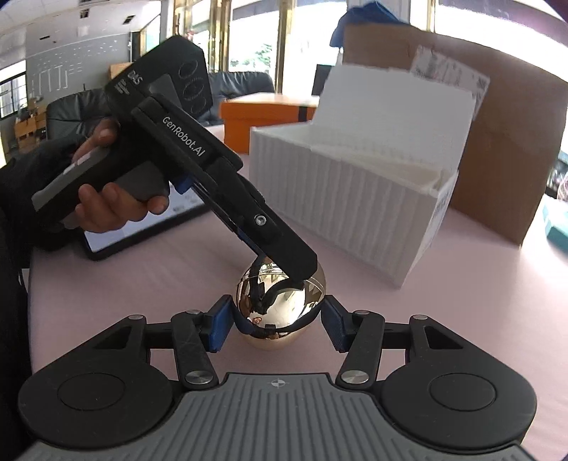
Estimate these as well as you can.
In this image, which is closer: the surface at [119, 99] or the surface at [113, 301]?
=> the surface at [119, 99]
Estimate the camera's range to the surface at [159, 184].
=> 0.155 m
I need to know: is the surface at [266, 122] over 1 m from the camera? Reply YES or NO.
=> NO
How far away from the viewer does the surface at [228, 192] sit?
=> 0.112 m
